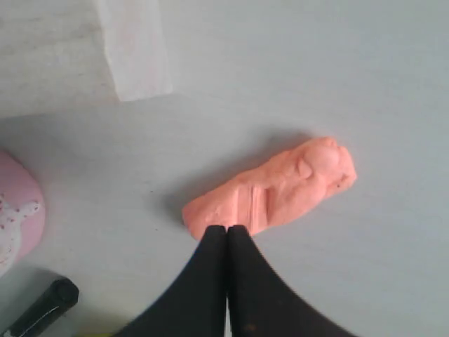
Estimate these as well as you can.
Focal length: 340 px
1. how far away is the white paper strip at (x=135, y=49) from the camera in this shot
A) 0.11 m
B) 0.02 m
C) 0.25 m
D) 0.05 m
A) 0.11 m
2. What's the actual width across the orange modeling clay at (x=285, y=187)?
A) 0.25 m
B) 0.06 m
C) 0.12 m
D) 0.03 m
D) 0.03 m
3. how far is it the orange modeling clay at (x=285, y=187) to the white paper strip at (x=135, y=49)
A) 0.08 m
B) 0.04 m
A) 0.08 m
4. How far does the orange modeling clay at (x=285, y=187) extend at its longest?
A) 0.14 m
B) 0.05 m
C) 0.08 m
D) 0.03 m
C) 0.08 m
